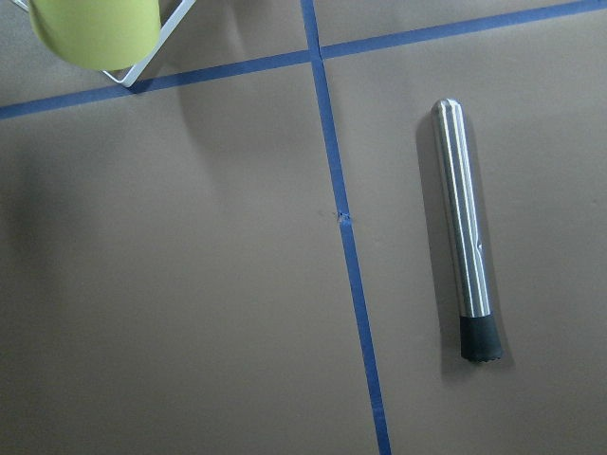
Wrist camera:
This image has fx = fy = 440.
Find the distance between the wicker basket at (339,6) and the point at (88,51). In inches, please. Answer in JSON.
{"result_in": null}
